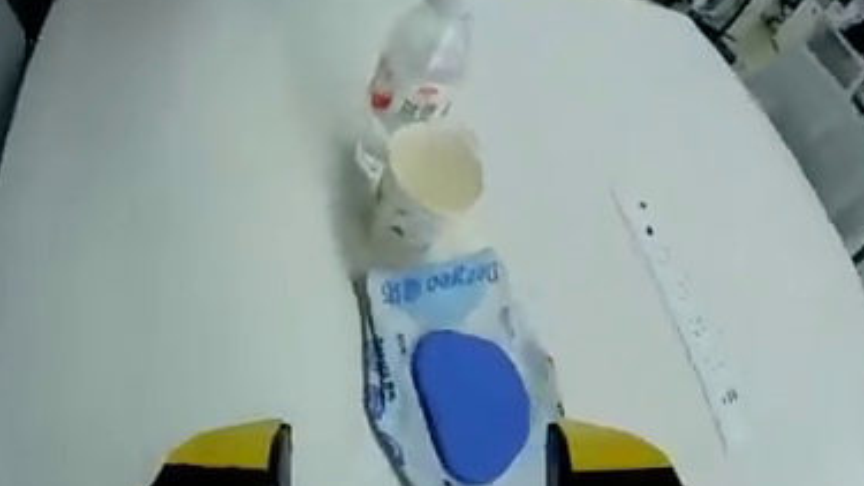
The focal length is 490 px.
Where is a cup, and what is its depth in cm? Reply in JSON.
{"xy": [432, 187], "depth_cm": 30.1}
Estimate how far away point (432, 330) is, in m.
0.328
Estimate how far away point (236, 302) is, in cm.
30.1
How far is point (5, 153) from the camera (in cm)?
29.5
